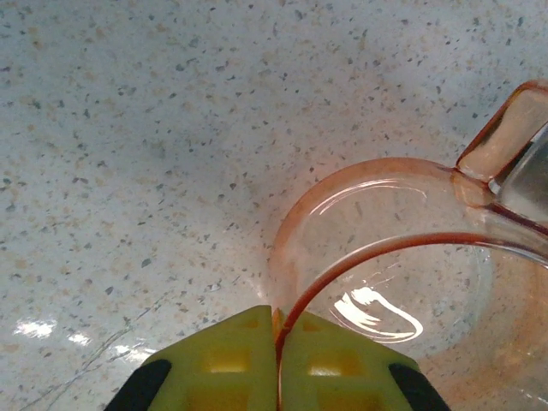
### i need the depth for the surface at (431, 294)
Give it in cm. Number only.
17.7

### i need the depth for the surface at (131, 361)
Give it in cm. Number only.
14.6

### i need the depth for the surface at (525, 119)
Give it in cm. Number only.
12.5

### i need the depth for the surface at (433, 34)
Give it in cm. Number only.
15.8

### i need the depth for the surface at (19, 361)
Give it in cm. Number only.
13.5

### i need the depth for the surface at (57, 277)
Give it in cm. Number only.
13.4

